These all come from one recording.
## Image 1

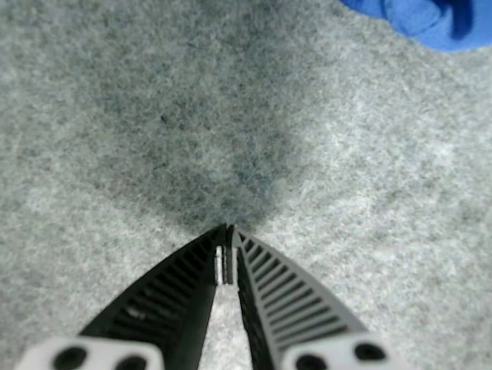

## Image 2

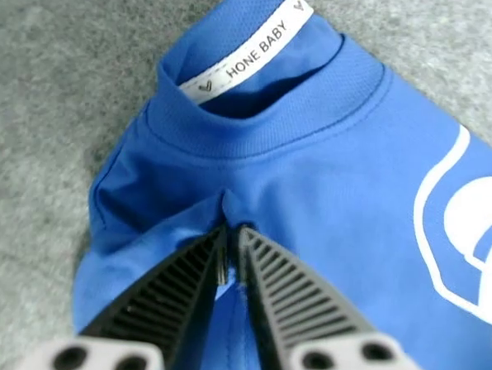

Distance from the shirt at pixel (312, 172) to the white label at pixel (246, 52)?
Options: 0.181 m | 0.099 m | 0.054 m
0.054 m
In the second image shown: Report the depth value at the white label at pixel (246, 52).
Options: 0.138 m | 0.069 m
0.138 m
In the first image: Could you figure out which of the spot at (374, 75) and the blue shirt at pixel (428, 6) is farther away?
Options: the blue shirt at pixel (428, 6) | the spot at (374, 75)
the spot at (374, 75)
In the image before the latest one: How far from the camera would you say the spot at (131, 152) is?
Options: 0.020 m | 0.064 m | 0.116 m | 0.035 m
0.116 m
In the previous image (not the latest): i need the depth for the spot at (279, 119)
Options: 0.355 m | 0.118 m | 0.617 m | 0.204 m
0.118 m
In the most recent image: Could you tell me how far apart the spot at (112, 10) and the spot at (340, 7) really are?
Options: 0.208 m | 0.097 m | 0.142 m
0.097 m
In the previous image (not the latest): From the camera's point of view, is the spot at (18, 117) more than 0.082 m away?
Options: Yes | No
Yes
